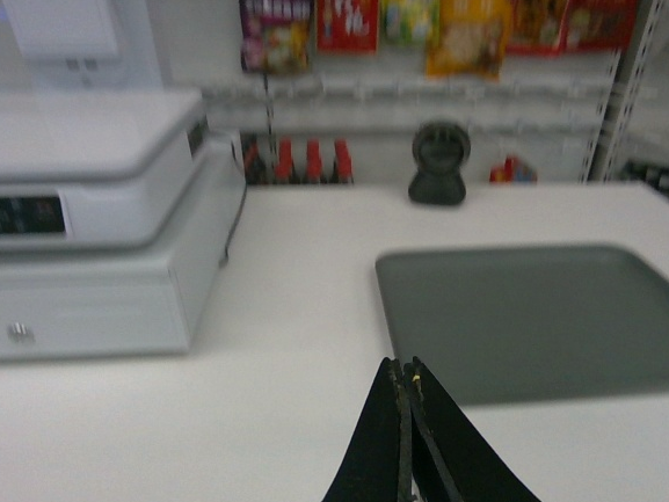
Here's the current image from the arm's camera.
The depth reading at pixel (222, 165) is 63.7 cm.
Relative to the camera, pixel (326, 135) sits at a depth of 123.2 cm.
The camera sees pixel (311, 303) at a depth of 54.0 cm.
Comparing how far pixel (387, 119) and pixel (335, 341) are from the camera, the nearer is pixel (335, 341).
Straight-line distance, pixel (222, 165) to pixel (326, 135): 63.8 cm.
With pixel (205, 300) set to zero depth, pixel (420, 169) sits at 24.1 cm.
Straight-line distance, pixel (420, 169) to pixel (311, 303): 34.0 cm.
